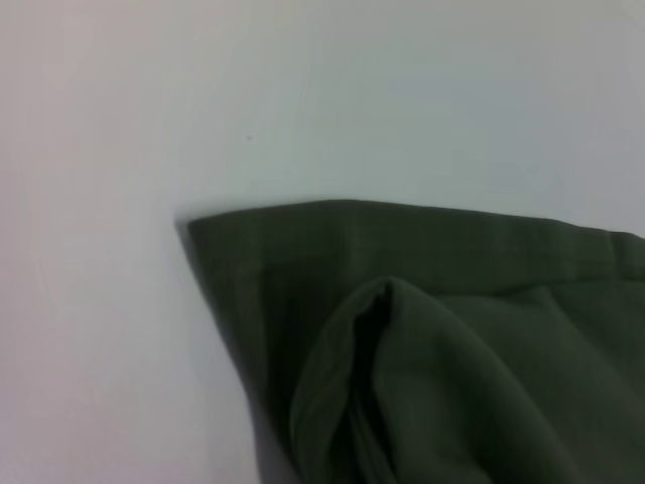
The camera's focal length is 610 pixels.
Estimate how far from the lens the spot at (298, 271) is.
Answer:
8 in
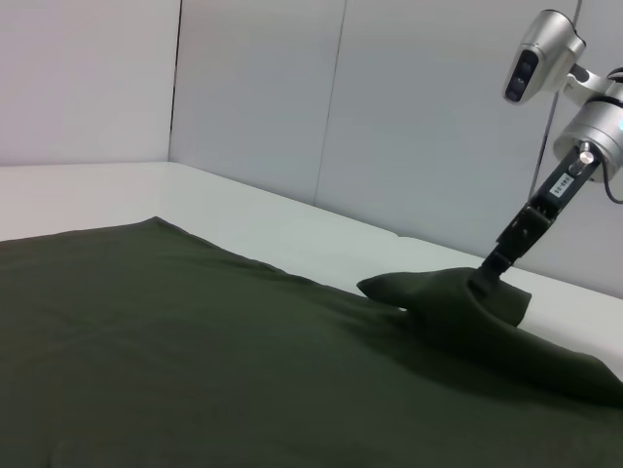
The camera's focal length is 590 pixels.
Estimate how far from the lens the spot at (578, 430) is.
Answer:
18 in
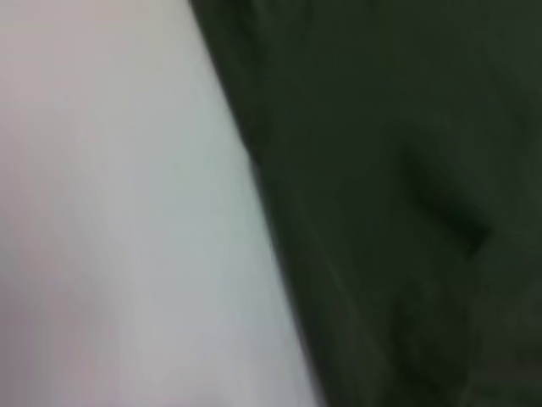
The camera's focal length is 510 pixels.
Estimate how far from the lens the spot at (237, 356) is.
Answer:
9 in
